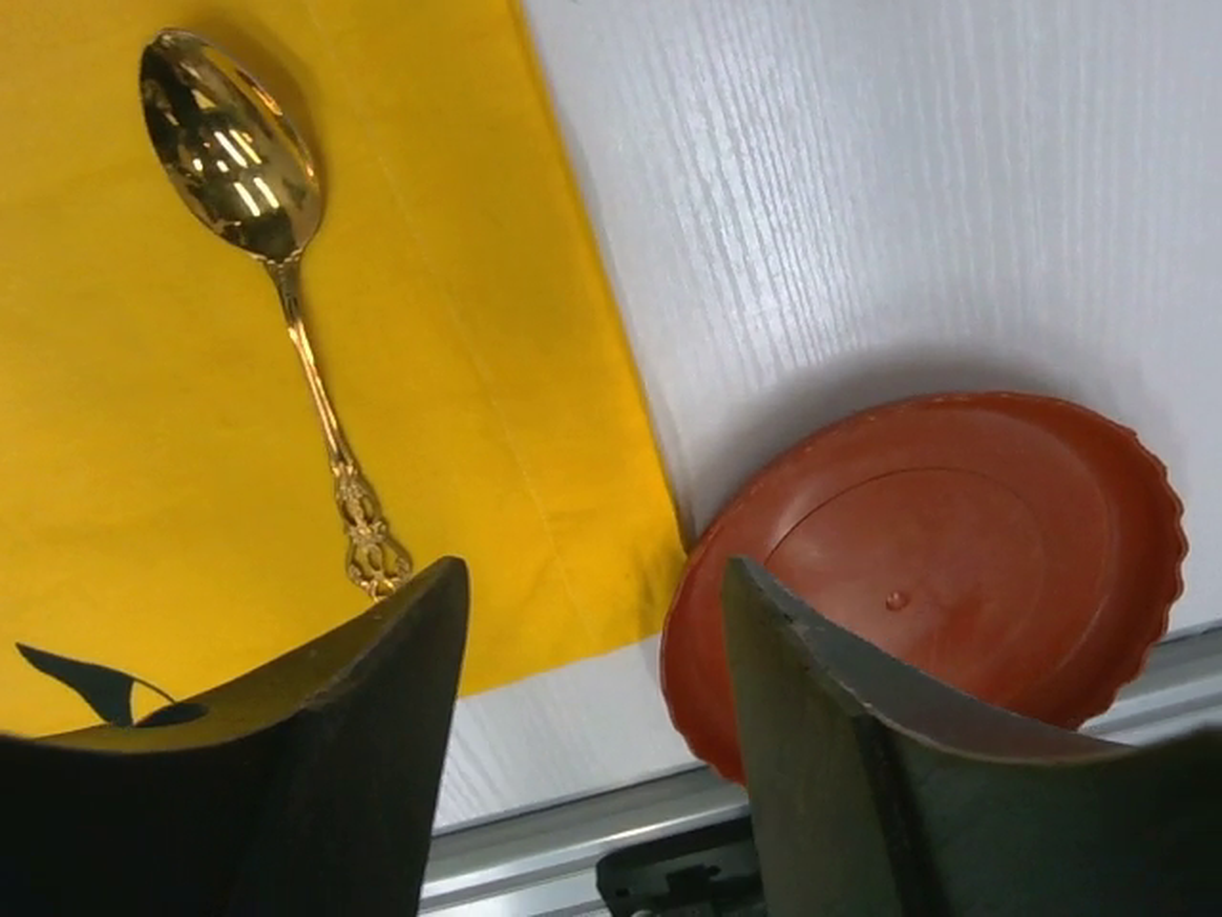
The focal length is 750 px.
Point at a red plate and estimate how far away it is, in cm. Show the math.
Position in the image: (990, 535)
Opposite edges: (668, 616), (1181, 532)
Apparent size = √((1181 - 668)² + (616 - 532)²) = 520 px
Real size ≈ 16.6 cm
Distance from the camera = focal length · real size / apparent size = 750 · 16.6 / 520 = 23.9 cm
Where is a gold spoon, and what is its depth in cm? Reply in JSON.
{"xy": [235, 161], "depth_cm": 17.0}
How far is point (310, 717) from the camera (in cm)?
7.3
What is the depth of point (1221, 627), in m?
0.280
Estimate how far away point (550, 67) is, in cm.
17.8
